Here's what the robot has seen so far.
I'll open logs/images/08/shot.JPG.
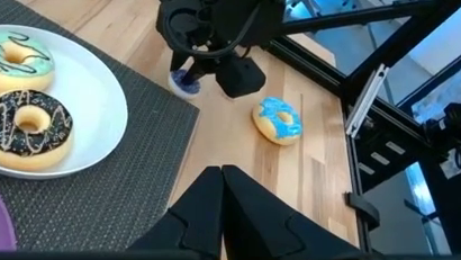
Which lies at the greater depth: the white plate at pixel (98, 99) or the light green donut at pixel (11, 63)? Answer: the white plate
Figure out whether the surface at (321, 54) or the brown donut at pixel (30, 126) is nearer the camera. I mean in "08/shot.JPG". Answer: the brown donut at pixel (30, 126)
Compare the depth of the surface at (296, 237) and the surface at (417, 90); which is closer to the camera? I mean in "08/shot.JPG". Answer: the surface at (296, 237)
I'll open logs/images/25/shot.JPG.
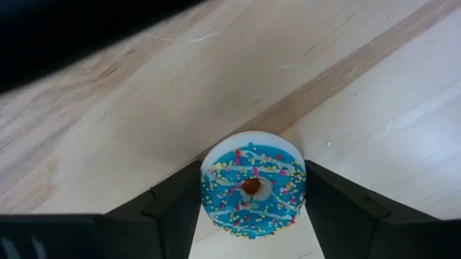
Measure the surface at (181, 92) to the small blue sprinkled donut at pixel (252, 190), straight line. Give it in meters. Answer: 0.051m
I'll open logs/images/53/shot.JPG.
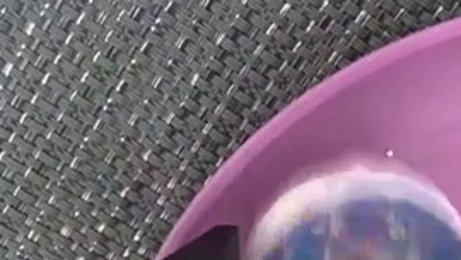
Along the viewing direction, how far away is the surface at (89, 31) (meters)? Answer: 0.125m
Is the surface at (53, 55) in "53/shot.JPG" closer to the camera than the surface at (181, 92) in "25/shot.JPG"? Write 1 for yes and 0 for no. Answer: 0
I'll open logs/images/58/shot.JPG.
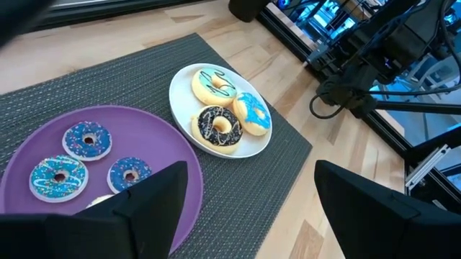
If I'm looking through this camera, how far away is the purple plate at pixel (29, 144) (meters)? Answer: 0.231m
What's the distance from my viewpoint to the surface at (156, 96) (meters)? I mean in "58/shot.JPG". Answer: 0.371m
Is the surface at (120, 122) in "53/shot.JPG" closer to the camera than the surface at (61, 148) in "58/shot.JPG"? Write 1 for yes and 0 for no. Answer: 1
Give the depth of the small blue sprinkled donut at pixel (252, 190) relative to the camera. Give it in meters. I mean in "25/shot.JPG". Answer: 0.101m
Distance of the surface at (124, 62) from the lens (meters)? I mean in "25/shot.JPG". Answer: 0.090m
